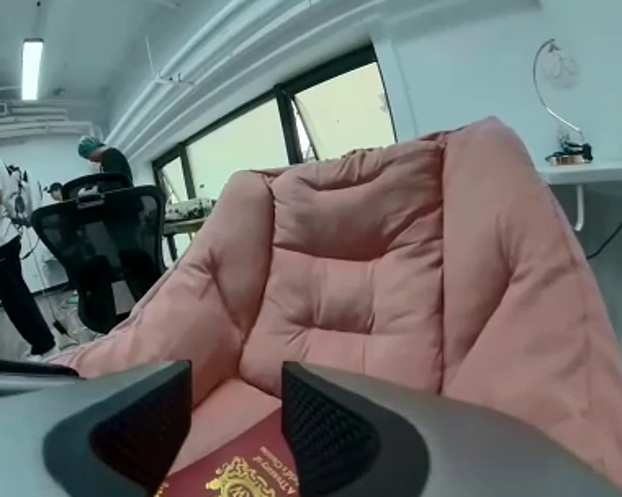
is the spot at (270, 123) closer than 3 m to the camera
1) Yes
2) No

1

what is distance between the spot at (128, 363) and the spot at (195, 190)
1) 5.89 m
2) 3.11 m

2

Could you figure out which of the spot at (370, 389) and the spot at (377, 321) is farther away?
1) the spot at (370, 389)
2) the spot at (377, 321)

2

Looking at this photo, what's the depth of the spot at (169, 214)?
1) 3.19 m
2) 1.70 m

2

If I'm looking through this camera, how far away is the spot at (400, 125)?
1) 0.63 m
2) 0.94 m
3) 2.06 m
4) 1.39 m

4

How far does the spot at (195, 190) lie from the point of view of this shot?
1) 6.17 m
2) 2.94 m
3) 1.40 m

2

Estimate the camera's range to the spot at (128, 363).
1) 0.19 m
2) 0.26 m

2

